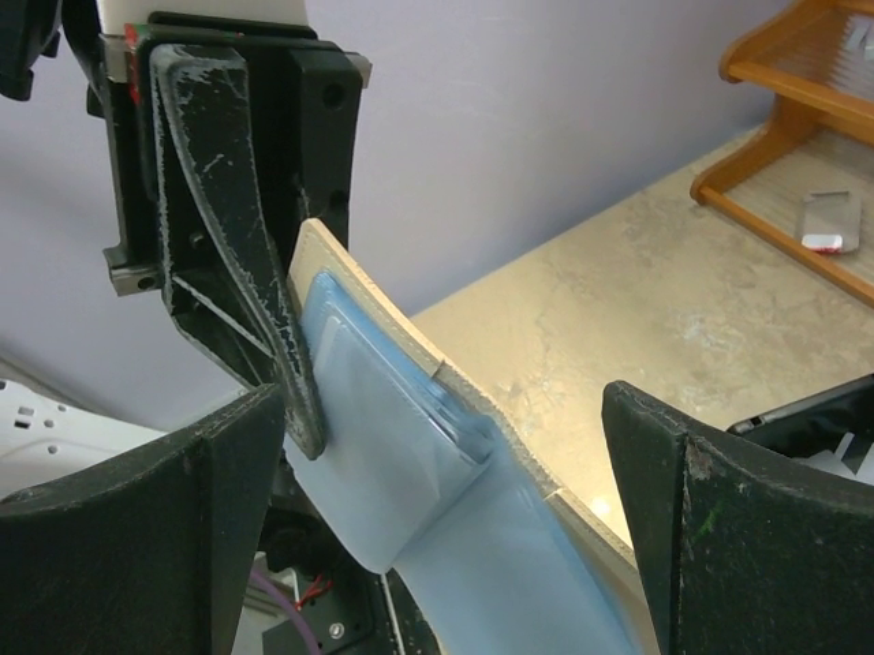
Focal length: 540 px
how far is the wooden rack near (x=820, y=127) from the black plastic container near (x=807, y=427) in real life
about 41.7 centimeters
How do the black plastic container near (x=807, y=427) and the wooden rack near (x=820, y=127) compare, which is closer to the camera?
the black plastic container
